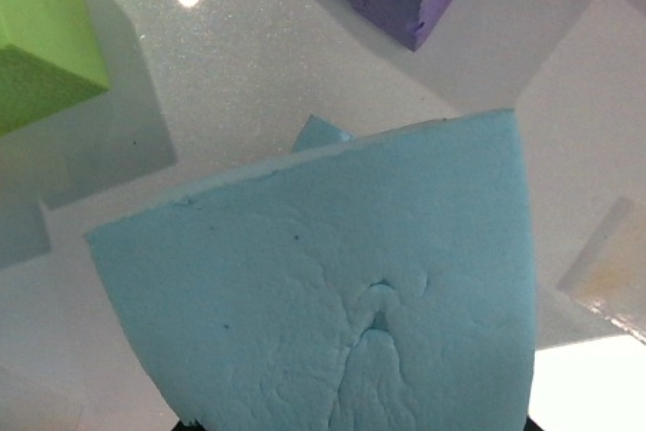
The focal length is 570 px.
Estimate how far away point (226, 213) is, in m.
0.079
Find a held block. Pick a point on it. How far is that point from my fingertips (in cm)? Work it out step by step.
Where the fingertips would meet: at (340, 395), depth ~ 10.2 cm
Held block: at (348, 337), depth ~ 8.1 cm
Ahead = object depth - fingertip depth = 8.1 - 10.2 = -2.1 cm
Right of the fingertips ~ -0.1 cm
Down from the fingertips ~ -1.3 cm
Distance = sqrt(ahead**2 + right**2 + down**2) = sqrt((-2.1)**2 + (-0.1)**2 + (-1.3)**2) = 2.5 cm
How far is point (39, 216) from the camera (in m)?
0.241
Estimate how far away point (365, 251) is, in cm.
7.8
